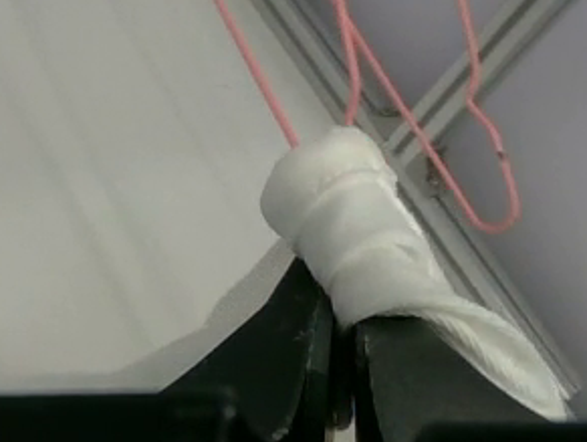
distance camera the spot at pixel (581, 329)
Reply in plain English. 0.798 meters or so.
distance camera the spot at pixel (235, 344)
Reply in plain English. 0.097 meters or so.
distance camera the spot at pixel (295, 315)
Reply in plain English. 0.106 meters or so.
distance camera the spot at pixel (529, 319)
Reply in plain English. 0.803 meters or so.
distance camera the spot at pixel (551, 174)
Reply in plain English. 0.785 meters or so.
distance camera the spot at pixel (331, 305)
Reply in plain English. 0.114 meters or so.
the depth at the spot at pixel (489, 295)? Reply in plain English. 0.797 meters or so.
